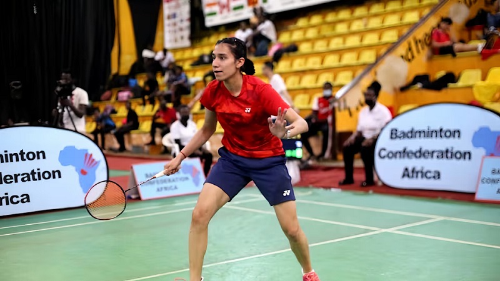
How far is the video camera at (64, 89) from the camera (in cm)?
967.2
